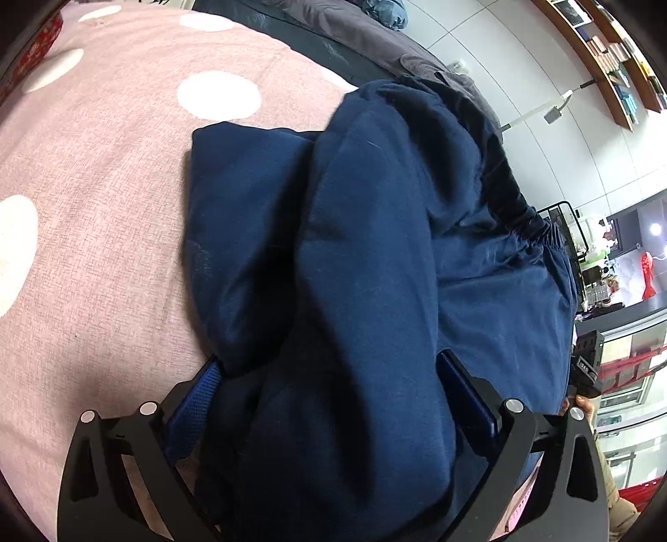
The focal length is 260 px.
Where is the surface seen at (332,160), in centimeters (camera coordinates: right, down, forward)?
(0.0, -4.2, 8.1)

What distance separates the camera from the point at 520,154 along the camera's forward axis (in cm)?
98.9

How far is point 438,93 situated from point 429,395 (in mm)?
155

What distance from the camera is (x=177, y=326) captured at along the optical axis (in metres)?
0.100

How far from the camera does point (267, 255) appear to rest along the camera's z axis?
0.308 ft

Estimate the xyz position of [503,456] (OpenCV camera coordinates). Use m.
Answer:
(0.042, 0.043, 0.042)

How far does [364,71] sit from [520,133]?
967 mm

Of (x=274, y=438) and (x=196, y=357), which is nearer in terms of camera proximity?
(x=274, y=438)

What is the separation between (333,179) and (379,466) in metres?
0.083

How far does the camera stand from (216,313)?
0.088 m

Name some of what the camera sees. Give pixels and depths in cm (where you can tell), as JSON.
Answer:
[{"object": "pink white-dotted bedcover", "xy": [96, 175]}, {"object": "bunched navy-blue elastic-waist trousers", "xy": [367, 259], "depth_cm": 7.0}]

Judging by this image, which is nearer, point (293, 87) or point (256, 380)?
point (256, 380)

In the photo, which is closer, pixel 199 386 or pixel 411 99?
pixel 199 386

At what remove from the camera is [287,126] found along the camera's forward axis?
175 millimetres

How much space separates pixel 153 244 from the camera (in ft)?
0.332

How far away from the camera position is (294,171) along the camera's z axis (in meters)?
0.106

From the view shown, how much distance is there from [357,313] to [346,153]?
0.184ft

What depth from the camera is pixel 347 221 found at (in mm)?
73
